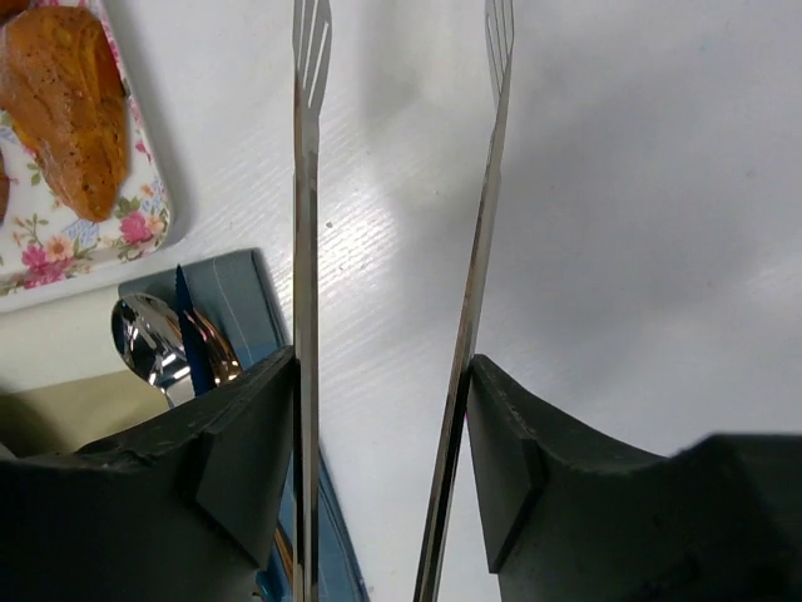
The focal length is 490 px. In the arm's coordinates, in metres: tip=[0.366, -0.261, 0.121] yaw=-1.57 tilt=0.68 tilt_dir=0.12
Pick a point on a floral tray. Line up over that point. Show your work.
Floral tray: pixel (48, 245)
Where the gripper would land: (410, 296)
Error right in the image ≈ -0.198 m
Error up in the image ≈ 0.023 m
Image right, in the arm's axes = (cos(yaw), sin(yaw)) = (cos(-1.57), sin(-1.57)) = (0.001, -1.000)
Image up, in the arm's axes = (-sin(yaw), cos(yaw)) = (1.000, 0.001)
Move = error right * image right + error up * image up = -0.198 * (0.001, -1.000) + 0.023 * (1.000, 0.001) = (0.023, 0.198) m
Goal = tip + move = (0.366, -0.261) + (0.023, 0.198) = (0.389, -0.063) m
Length of the move = sqrt(0.023^2 + 0.198^2) = 0.199 m
Lined up to begin with (within 0.02 m)? 0.199 >= 0.02, so no
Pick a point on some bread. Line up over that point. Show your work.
Bread: pixel (63, 97)
Where the gripper would land: (410, 296)
Error right in the image ≈ -0.159 m
Error up in the image ≈ 0.094 m
Image right, in the arm's axes = (cos(yaw), sin(yaw)) = (cos(-1.57), sin(-1.57)) = (0.001, -1.000)
Image up, in the arm's axes = (-sin(yaw), cos(yaw)) = (1.000, 0.001)
Move = error right * image right + error up * image up = -0.159 * (0.001, -1.000) + 0.094 * (1.000, 0.001) = (0.094, 0.159) m
Goal = tip + move = (0.366, -0.261) + (0.094, 0.159) = (0.460, -0.102) m
Length of the move = sqrt(0.094^2 + 0.159^2) = 0.185 m
Lined up to begin with (within 0.02 m)? 0.185 >= 0.02, so no
